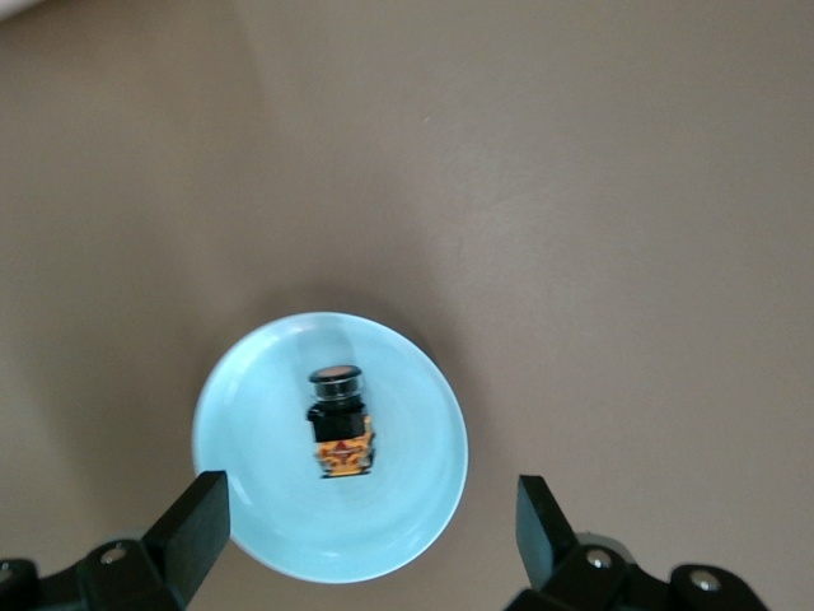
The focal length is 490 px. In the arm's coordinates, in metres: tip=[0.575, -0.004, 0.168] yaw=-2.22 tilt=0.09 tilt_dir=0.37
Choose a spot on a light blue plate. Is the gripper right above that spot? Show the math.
Light blue plate: at (346, 528)
Going straight down, the gripper lands at: (410, 380)
Offset right in the image: about -0.046 m
Offset up in the image: about -0.106 m
Image right, in the arm's axes = (cos(yaw), sin(yaw)) = (cos(-2.22), sin(-2.22)) = (-0.605, -0.797)
Image up, in the arm's axes = (-sin(yaw), cos(yaw)) = (0.797, -0.605)
Move = offset right * image right + offset up * image up = -0.046 * (-0.605, -0.797) + (-0.106) * (0.797, -0.605) = (-0.057, 0.101) m
New position = tip + move = (0.575, -0.004) + (-0.057, 0.101) = (0.518, 0.097) m
Length of the move = sqrt((-0.057)^2 + 0.101^2) = 0.116 m
Lined up (within 0.02 m)? 0.116 >= 0.02, so no
